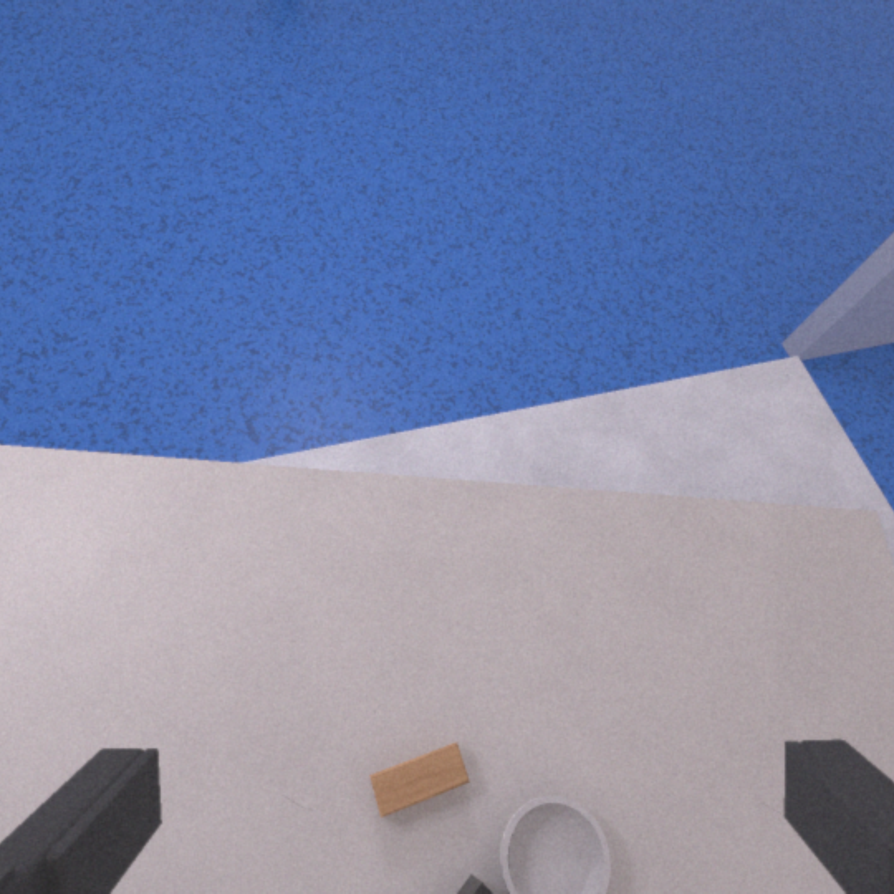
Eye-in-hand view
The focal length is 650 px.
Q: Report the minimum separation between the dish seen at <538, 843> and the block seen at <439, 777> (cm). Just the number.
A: 2.6
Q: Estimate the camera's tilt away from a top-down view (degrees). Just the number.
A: 28
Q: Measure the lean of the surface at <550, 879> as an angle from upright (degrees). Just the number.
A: 90
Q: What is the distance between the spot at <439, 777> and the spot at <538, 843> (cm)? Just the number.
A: 6.0
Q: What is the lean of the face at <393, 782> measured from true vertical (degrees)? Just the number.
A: 90
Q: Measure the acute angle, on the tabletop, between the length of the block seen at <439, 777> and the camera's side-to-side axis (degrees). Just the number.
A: 19
